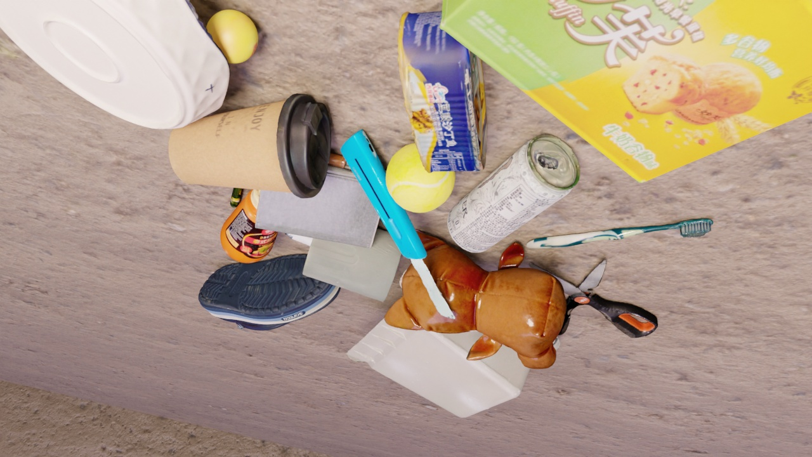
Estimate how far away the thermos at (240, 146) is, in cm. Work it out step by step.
Edges: (170, 133), (330, 152)
Physical size across the line of sight ≈ 14.7 cm
Size in pixels = √((330 − 170)² + (152 − 133)²) = 161 px
Focal length ≈ 580 px
Depth = focal length × physical size / size in pixels = 580 × 14.7 / 161 = 53.0 cm
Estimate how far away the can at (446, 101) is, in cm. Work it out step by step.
Edges: (435, 11), (455, 171)
Physical size across the line of sight ≈ 12.5 cm
Size in pixels = √((455 − 435)² + (171 − 11)²) = 161 px
Depth = focal length × physical size / size in pixels = 580 × 12.5 / 161 = 45.0 cm
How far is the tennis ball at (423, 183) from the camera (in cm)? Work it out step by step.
Edges: (390, 160), (446, 200)
Physical size across the line of sight ≈ 6.5 cm
Size in pixels = √((446 − 390)² + (200 − 160)²) = 69 px
Depth = focal length × physical size / size in pixels = 580 × 6.5 / 69 = 54.6 cm
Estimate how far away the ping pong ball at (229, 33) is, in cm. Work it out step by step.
Edges: (219, 11), (250, 57)
Physical size across the line of sight ≈ 4.4 cm
Size in pixels = √((250 − 219)² + (57 − 11)²) = 55 px
Depth = focal length × physical size / size in pixels = 580 × 4.4 / 55 = 46.4 cm
